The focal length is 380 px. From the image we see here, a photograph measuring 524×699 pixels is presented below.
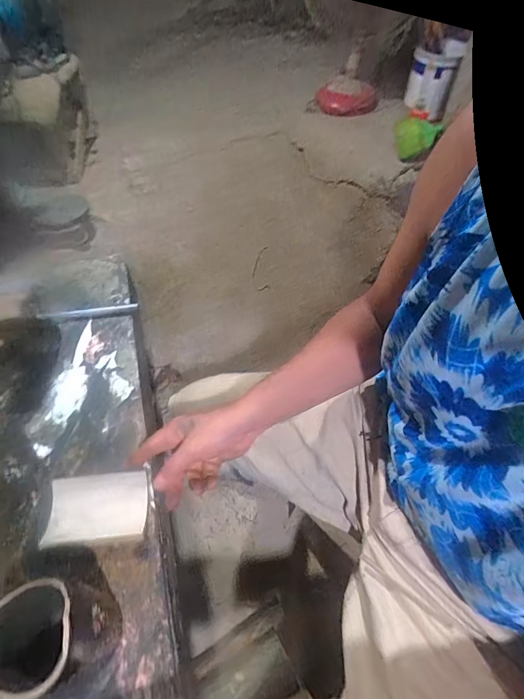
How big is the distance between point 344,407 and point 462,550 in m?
0.230

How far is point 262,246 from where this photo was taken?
1260 millimetres

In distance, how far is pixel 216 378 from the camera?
0.631m

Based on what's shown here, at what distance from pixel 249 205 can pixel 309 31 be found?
22.09 inches

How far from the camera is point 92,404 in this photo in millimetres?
537

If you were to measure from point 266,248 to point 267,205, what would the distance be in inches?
6.27

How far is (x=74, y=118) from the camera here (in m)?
1.195

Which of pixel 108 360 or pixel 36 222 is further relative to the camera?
pixel 36 222

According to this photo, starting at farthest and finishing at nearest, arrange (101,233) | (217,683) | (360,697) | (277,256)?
(277,256), (101,233), (217,683), (360,697)

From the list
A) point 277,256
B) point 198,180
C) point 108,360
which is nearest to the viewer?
point 108,360

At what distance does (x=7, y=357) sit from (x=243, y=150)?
1.091m

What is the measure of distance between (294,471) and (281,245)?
34.25 inches

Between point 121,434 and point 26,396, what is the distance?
166 millimetres

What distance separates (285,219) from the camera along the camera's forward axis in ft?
4.182

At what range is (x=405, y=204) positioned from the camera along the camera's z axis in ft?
3.841

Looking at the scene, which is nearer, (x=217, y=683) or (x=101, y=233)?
(x=217, y=683)

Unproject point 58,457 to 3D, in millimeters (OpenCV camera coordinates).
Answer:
(-263, 139, 495)

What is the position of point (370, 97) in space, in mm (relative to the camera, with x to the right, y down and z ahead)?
(405, -942, 1427)

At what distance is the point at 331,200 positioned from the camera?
1.227m

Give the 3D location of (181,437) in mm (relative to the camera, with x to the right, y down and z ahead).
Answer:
(-94, 103, 448)

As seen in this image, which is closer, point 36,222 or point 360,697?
point 360,697

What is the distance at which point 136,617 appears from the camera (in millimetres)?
394

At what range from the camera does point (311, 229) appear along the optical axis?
4.118 feet
